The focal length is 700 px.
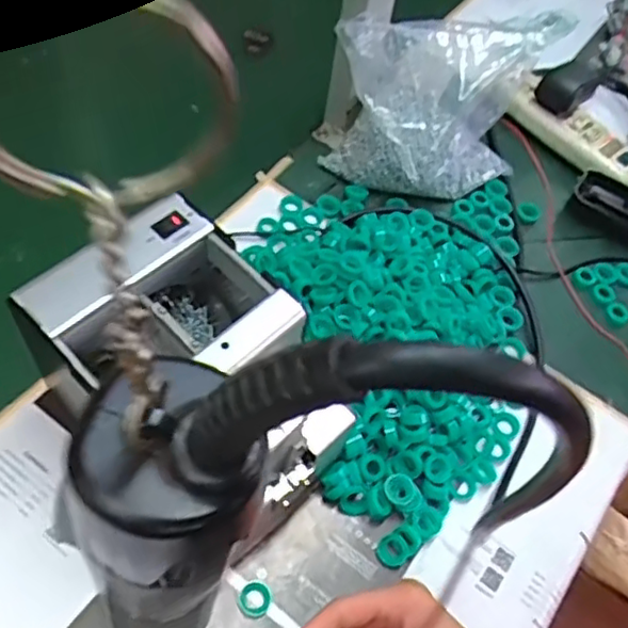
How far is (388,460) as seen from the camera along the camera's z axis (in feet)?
1.746

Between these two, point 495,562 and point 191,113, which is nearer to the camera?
point 495,562

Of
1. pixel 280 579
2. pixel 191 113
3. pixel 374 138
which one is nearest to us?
pixel 280 579

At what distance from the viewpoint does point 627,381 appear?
23.04 inches

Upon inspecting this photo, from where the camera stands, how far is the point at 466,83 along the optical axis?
1.993 feet

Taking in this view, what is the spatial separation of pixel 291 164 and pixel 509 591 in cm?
41.4

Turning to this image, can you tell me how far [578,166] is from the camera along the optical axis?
2.219 ft

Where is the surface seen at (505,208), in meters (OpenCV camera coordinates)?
(0.182, -0.100, 0.667)

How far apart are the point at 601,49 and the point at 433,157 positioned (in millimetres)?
309

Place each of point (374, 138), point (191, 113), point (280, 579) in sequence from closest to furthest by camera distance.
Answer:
point (280, 579)
point (374, 138)
point (191, 113)

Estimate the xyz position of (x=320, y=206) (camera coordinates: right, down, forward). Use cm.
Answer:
(0.6, -10.0, 65.1)

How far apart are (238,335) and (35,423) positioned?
20.4 cm

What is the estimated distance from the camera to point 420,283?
0.589 meters

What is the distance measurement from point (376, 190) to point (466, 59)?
0.452 feet

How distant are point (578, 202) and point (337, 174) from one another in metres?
0.234

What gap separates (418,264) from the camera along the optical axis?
1.970ft

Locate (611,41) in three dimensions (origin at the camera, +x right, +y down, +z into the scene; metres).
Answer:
(0.334, -0.307, 0.792)

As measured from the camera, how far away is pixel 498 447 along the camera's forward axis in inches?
21.46

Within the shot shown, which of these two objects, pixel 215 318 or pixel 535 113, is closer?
pixel 215 318

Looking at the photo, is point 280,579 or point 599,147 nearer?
point 280,579

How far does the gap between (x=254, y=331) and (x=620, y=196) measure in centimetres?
42.8

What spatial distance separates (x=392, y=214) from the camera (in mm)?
629

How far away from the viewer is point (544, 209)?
0.645 m
